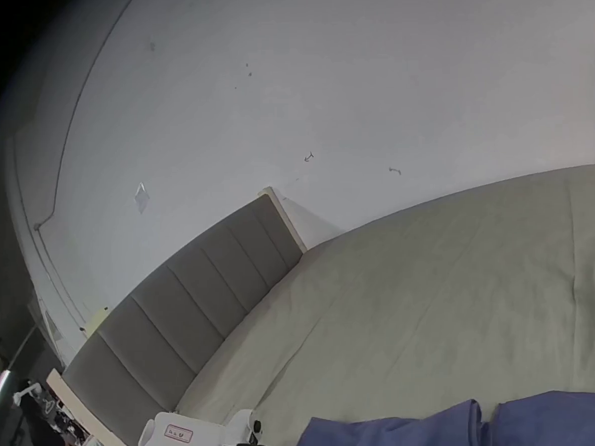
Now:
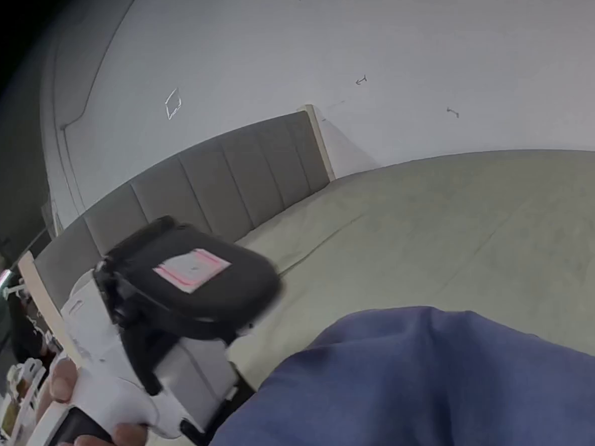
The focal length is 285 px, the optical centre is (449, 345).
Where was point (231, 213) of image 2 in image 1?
[224, 305]
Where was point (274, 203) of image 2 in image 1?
[259, 286]
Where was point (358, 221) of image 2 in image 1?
[334, 306]
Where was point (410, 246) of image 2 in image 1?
[373, 329]
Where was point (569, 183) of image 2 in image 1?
[493, 231]
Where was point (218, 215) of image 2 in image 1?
[214, 309]
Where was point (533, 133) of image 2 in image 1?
[468, 172]
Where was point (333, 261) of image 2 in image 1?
[323, 349]
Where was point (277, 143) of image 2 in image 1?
[249, 231]
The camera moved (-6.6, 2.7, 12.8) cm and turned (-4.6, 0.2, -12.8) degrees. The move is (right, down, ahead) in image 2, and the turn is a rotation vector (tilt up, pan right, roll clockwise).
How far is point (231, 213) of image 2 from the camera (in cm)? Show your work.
Same point in image 1: (224, 305)
Lens distortion: too large to triangulate
Depth by eye: about 64.6 cm
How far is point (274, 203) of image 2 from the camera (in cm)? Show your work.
Same point in image 1: (259, 286)
Lens distortion: too large to triangulate
Depth by eye: about 79.9 cm
